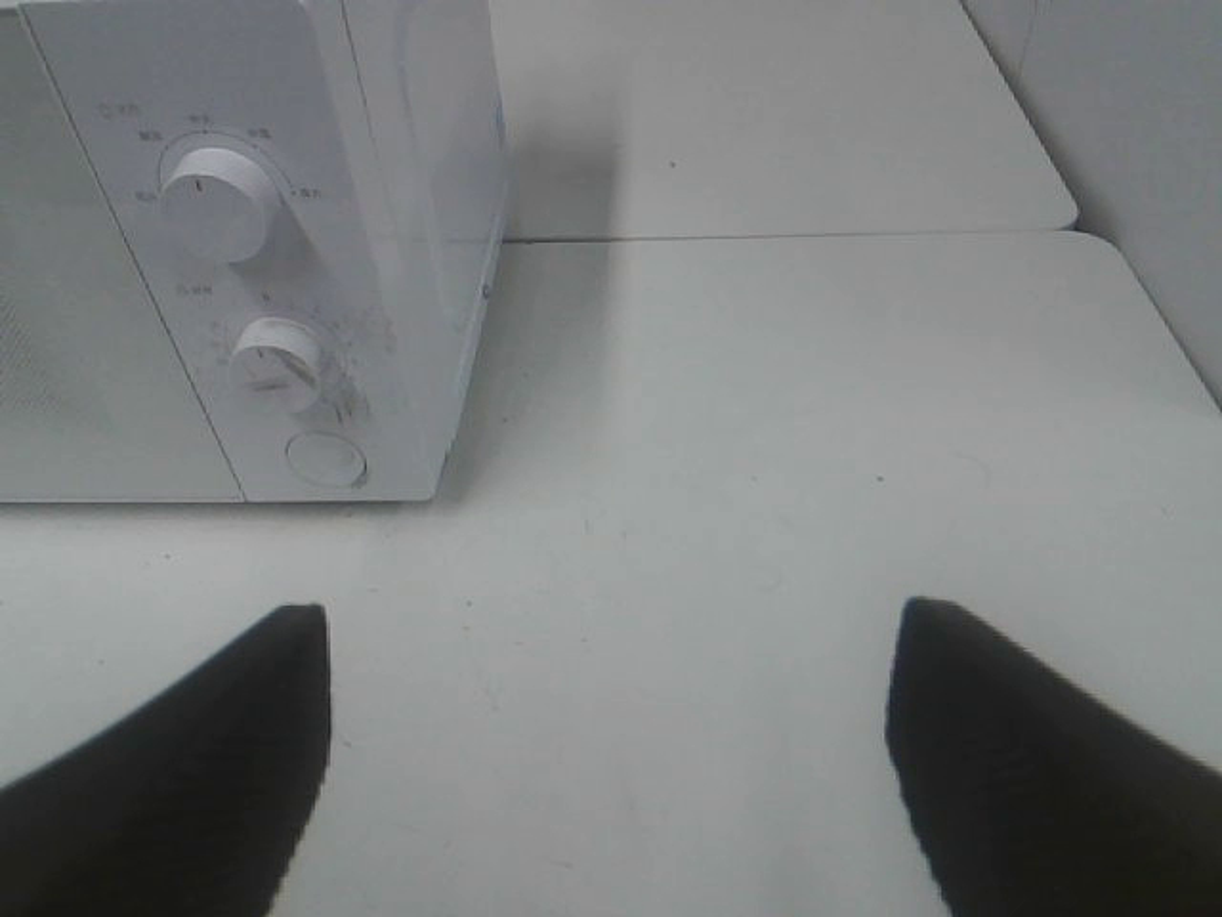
> Taking x to grow rightward, would the offset dx = x_object - x_centre for the round button at pixel (325, 459) be positive or negative?
negative
> To push the microwave at pixel (256, 190) off the nearer of the photo's left and right edges, which side of it do I poke, right or left?
right
